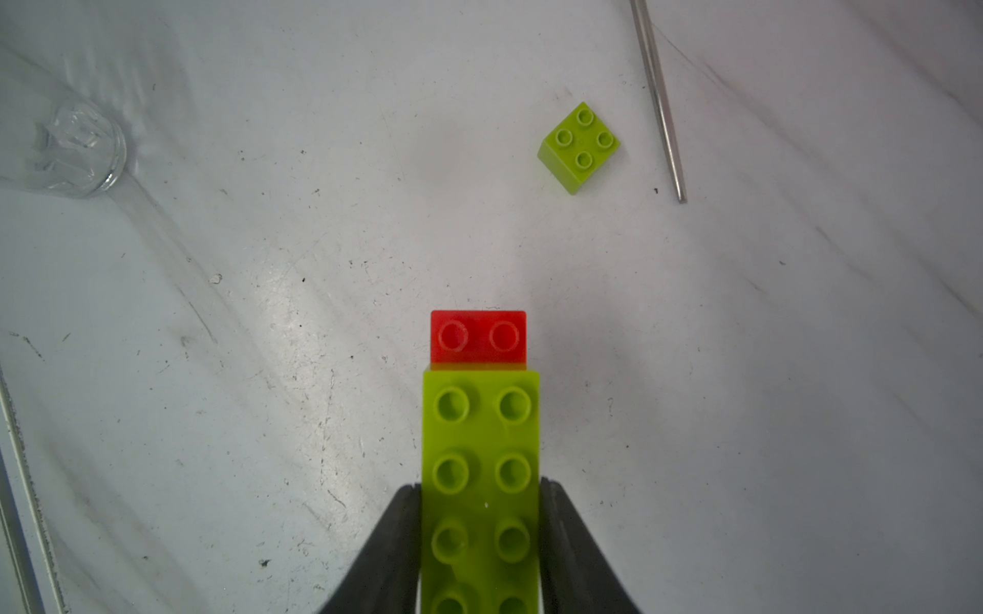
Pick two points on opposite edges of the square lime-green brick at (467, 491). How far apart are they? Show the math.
Real span ≈ 2.9 cm
Opposite edges: (422, 491), (538, 492)
Span in the image = √((538 - 422)² + (492 - 491)²) = 116 px
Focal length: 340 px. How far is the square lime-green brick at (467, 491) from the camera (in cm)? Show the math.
Depth = focal length · real span / span in the image = 340 · 2.9 / 116 = 8.5 cm
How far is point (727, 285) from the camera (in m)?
0.210
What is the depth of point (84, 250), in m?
0.205
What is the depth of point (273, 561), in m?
0.201
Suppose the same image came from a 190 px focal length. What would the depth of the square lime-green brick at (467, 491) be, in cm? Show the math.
Depth = focal length · real span / span in the image = 190 · 2.9 / 116 = 4.8 cm
